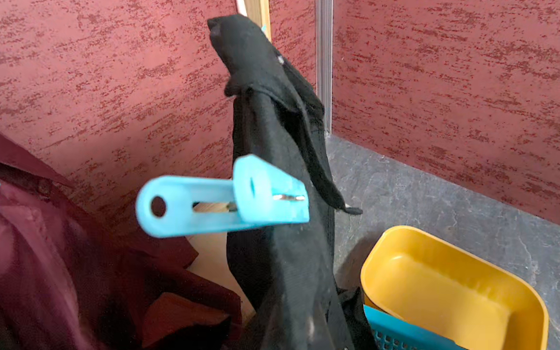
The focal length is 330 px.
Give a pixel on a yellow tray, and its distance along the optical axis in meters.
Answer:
(453,297), 0.556 meters

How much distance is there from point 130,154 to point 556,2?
75.7 centimetres

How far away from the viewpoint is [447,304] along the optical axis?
548mm

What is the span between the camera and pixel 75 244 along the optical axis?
0.644ft

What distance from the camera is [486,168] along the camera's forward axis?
0.727m

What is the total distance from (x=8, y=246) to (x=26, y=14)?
0.352 m

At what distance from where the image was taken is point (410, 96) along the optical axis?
762 mm

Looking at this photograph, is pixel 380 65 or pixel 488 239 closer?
pixel 488 239

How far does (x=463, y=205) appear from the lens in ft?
2.299

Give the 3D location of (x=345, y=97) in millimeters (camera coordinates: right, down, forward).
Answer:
(187, -209, 903)

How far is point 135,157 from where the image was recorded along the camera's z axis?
0.576m

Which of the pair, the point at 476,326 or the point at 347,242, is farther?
the point at 347,242

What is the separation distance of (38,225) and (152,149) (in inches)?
17.10

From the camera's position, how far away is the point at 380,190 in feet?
2.483

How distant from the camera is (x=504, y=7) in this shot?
21.48 inches

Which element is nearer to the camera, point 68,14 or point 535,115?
point 68,14

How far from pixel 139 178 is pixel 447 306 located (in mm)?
560

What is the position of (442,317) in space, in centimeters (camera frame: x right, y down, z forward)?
(25.9, 20.8, 53.6)
